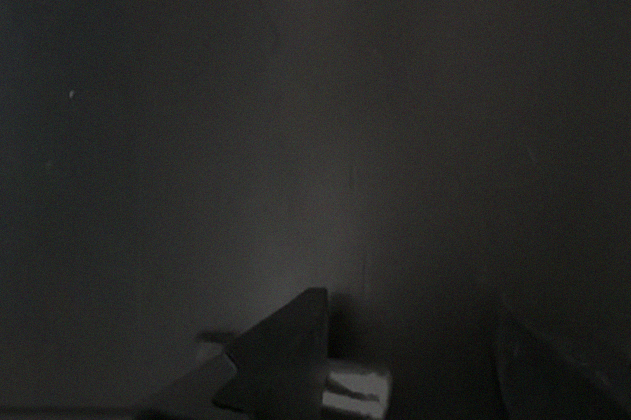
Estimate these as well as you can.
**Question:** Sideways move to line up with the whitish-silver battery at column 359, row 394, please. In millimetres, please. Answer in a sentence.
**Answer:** I'd say 11 millimeters to the left.

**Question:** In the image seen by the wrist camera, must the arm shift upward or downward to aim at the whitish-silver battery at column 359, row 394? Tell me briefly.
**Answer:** Down, in the image.

